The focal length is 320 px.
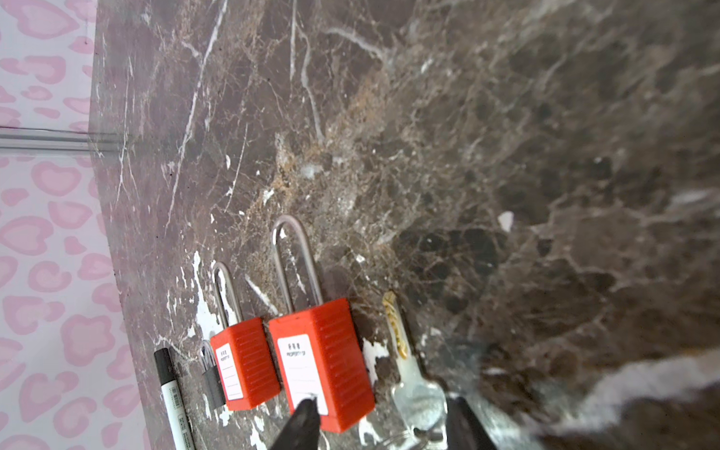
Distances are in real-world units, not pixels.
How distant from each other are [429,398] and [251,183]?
0.14 meters

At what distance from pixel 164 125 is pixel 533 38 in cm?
31.7

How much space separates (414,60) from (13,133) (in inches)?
34.64

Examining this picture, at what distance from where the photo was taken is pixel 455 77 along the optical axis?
94 mm

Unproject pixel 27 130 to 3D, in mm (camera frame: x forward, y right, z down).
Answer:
(672, -640, -170)

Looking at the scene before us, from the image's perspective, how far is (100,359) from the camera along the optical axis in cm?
65.4

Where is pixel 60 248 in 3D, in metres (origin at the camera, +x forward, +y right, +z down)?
(0.675, -0.585, 0.044)

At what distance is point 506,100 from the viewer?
3.29 inches

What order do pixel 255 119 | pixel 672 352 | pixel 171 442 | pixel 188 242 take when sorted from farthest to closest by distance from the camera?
pixel 171 442 → pixel 188 242 → pixel 255 119 → pixel 672 352

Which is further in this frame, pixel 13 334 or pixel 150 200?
pixel 13 334

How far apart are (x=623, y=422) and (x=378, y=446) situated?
0.319ft

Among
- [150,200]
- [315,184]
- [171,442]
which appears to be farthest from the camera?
[171,442]

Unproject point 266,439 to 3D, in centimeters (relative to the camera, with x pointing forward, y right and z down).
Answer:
(22.3, -6.3, 13.7)

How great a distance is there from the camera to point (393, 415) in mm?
129

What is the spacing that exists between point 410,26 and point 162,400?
559 millimetres

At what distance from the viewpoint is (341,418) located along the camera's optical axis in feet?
0.40

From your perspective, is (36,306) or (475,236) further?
(36,306)

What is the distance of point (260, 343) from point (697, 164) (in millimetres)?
204

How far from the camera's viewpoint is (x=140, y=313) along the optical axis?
0.50 m

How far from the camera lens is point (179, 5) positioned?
0.24 m

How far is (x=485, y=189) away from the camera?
0.09m

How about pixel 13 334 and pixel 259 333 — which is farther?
pixel 13 334

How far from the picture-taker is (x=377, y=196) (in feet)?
0.40
